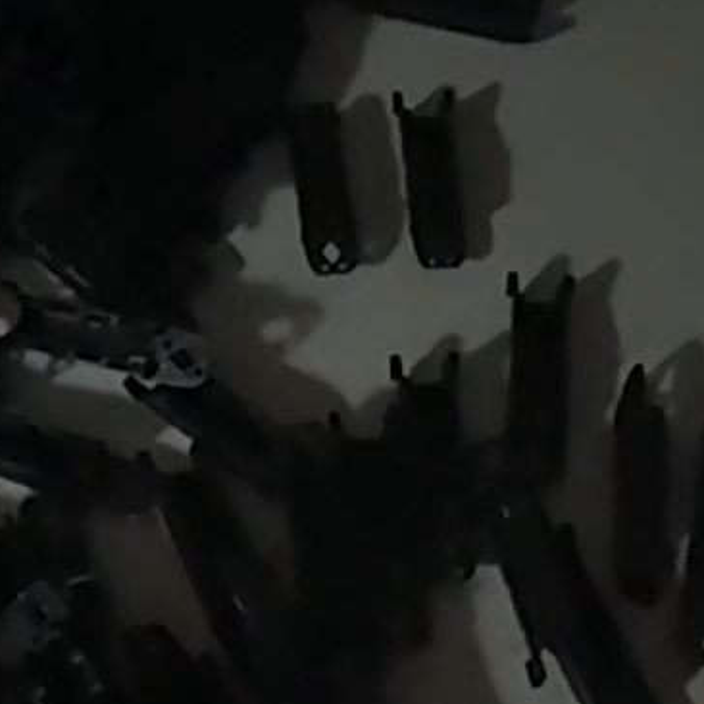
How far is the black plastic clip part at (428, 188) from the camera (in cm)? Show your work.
Opposite edges: (443, 88), (457, 267)
Physical size ≈ 5.4 cm
Size in pixels = √((457 − 443)² + (267 − 88)²) = 180 px
Focal length ≈ 1270 px
Depth = focal length × physical size ÷ size in pixels = 1270 × 5.4 ÷ 180 = 38.1 cm
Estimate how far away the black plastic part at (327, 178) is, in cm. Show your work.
Opposite edges: (308, 102), (333, 275)
Physical size ≈ 5.2 cm
Size in pixels = √((333 − 308)² + (275 − 102)²) = 175 px
Depth = focal length × physical size ÷ size in pixels = 1270 × 5.2 ÷ 175 = 37.7 cm
